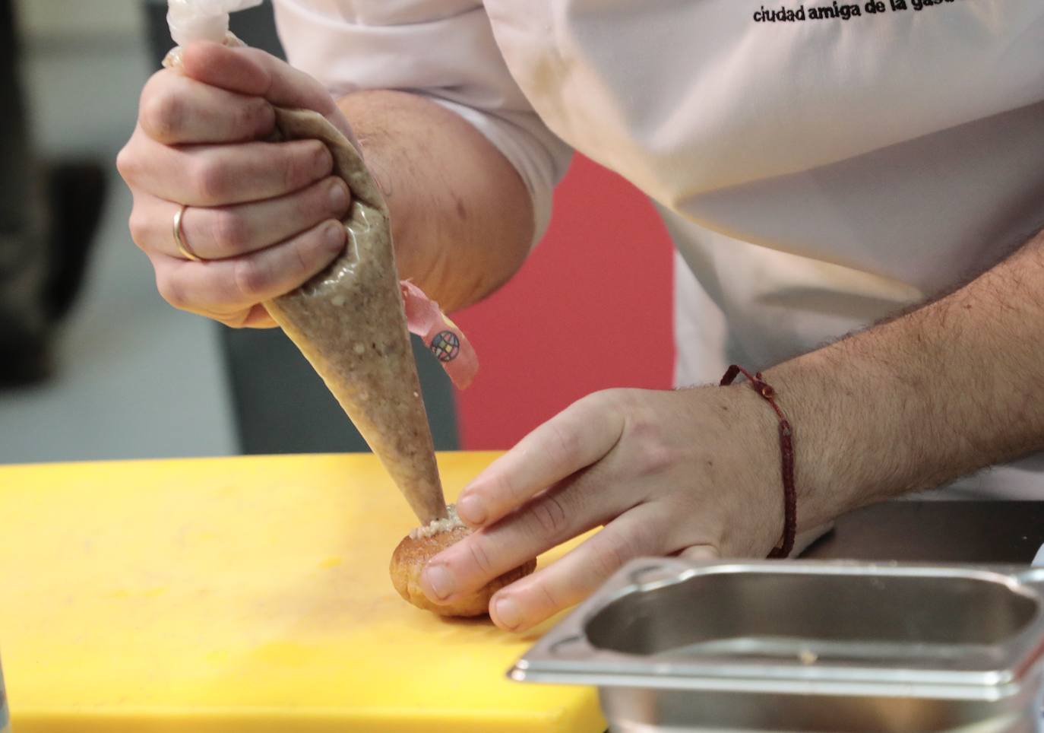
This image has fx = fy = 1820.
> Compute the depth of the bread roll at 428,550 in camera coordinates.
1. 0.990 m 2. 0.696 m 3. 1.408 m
2
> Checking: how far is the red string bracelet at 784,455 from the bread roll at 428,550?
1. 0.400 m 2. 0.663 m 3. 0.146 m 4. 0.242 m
3
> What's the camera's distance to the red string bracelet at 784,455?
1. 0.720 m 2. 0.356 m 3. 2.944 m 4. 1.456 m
1
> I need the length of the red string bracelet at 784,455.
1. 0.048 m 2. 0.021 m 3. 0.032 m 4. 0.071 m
4
